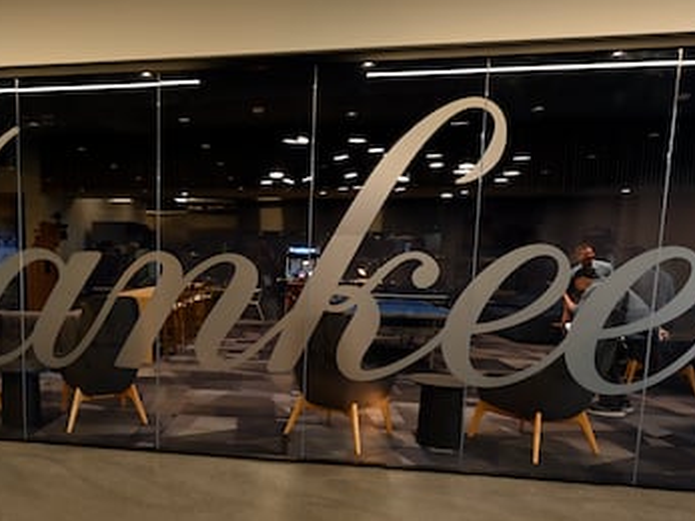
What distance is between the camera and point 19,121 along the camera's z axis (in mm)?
2991

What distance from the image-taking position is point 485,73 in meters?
3.07

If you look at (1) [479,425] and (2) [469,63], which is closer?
(2) [469,63]

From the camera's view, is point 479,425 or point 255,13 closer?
point 255,13

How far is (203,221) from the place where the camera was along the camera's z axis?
3292 millimetres

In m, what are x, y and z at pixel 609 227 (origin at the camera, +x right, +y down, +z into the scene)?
(1.91, -0.24, 3.37)

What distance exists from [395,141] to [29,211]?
3.01 metres

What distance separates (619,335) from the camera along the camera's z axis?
3236 millimetres

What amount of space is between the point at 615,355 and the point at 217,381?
3.23 metres

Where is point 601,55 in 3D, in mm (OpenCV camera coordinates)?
(1667, -1375, 3048)

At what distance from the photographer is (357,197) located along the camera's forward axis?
313cm

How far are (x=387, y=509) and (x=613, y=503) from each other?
150 cm

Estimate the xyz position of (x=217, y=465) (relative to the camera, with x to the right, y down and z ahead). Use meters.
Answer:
(-0.98, 1.51, 2.91)

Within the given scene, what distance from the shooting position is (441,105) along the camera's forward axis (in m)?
3.11

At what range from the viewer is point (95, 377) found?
3.16 m

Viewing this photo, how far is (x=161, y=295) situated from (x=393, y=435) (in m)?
2.22

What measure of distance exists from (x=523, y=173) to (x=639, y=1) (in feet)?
3.93

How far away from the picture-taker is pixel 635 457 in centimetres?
333

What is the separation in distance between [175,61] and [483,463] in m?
3.72

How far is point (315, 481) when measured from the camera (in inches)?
111
